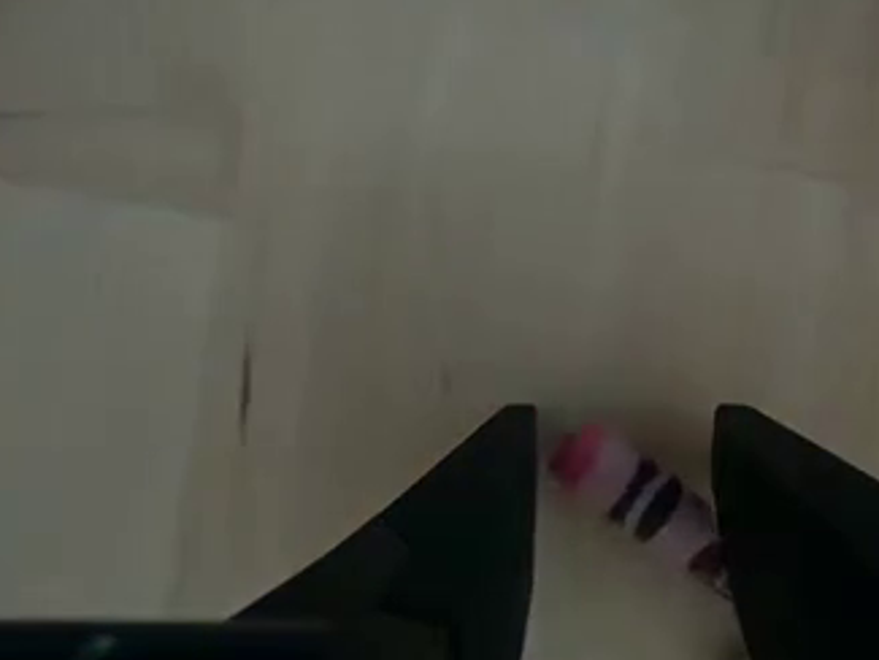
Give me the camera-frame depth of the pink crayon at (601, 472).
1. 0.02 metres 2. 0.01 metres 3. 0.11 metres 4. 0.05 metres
3. 0.11 metres
